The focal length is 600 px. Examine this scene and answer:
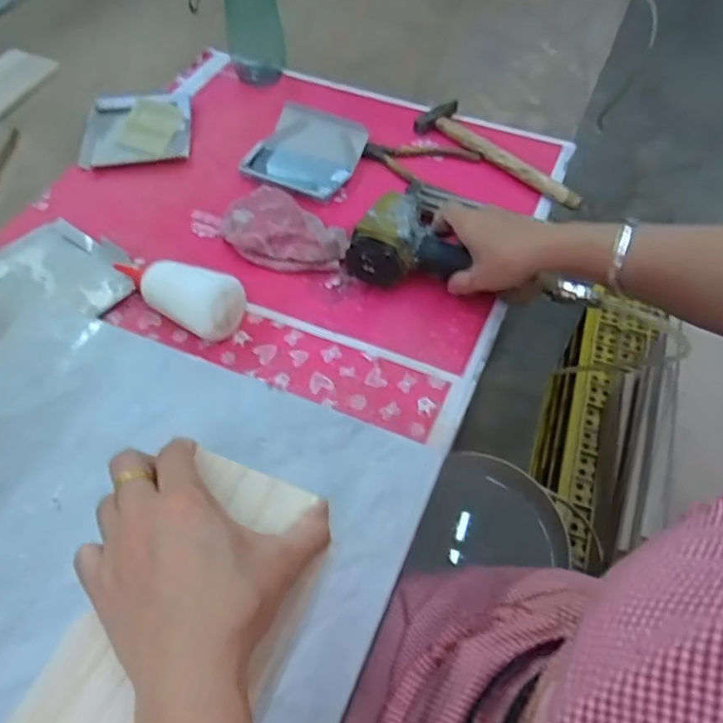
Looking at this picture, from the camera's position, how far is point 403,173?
752 mm

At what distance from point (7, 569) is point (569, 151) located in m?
0.760

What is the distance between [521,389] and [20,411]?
1071 millimetres

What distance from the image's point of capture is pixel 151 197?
2.425 feet

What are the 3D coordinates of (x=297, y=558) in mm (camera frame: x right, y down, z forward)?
(-34, 106, 324)

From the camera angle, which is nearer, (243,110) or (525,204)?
(525,204)

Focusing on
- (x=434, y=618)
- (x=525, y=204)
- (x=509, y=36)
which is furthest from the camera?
(x=509, y=36)

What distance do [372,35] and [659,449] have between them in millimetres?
734

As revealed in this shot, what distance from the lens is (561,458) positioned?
947 millimetres

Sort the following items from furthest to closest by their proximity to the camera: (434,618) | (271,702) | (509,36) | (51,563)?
(509,36)
(434,618)
(51,563)
(271,702)

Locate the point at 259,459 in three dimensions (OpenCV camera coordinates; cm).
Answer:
(-8.6, 8.3, 51.6)

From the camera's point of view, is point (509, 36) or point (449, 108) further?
point (509, 36)

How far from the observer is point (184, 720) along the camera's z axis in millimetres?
250

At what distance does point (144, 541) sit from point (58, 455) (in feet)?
0.846

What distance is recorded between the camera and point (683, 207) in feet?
5.682

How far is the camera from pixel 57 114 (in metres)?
0.849

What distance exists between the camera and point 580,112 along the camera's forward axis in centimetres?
86.4

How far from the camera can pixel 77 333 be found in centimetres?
58.5

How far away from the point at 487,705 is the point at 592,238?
0.363m

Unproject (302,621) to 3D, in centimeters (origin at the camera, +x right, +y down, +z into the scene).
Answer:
(-4.3, 18.9, 44.0)

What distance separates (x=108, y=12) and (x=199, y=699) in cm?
106.4

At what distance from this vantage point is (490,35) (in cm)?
95.0

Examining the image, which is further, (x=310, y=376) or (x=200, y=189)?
(x=200, y=189)
